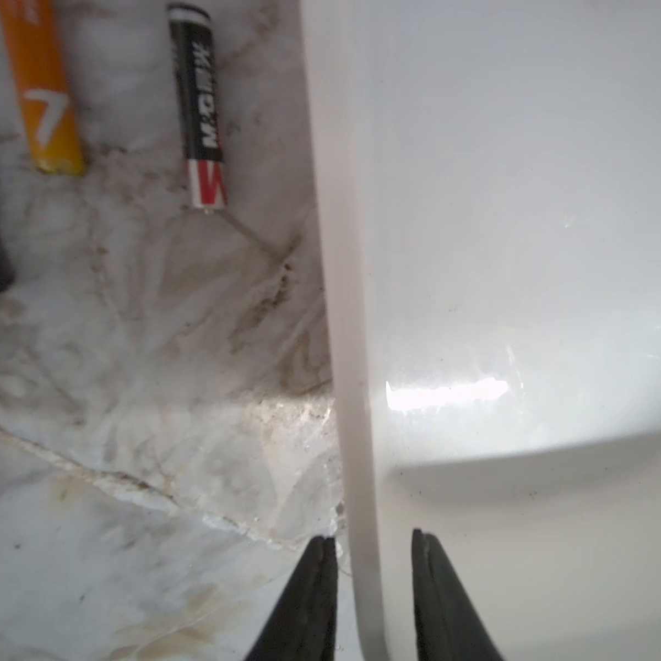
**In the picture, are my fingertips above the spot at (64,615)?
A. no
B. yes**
B

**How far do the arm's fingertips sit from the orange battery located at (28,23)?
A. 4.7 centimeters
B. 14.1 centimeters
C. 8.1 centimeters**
B

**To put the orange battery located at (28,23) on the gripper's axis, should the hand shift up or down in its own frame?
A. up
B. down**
A

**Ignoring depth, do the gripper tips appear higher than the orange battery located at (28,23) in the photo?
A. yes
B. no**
B

